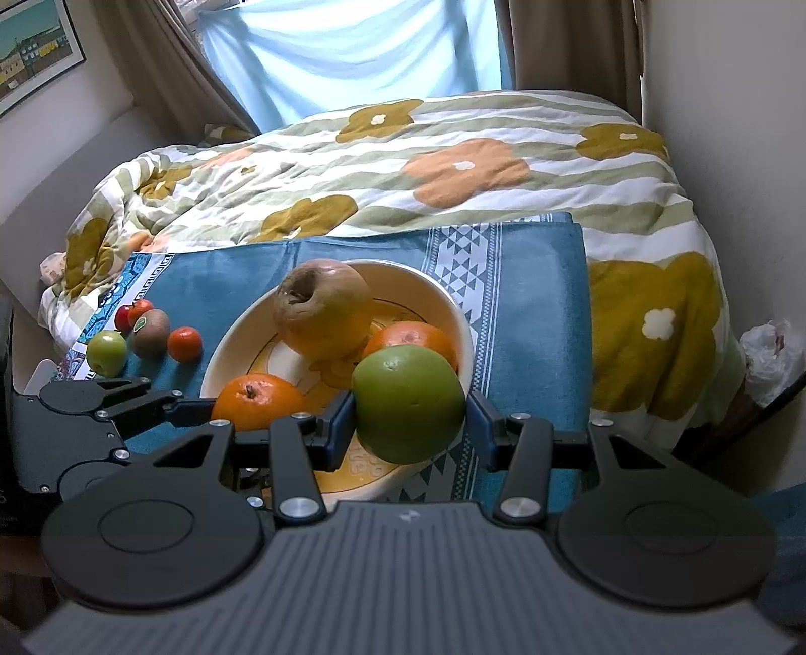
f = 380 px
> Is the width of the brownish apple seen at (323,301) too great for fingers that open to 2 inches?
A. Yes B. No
A.
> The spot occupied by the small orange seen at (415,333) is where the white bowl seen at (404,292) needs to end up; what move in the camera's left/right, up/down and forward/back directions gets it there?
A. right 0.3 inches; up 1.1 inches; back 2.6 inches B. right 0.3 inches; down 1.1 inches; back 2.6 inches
B.
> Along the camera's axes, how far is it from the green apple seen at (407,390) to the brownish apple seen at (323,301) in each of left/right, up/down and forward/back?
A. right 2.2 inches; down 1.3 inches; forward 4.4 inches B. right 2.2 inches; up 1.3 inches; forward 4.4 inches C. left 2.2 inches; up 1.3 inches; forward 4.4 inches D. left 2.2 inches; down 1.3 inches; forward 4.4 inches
C.
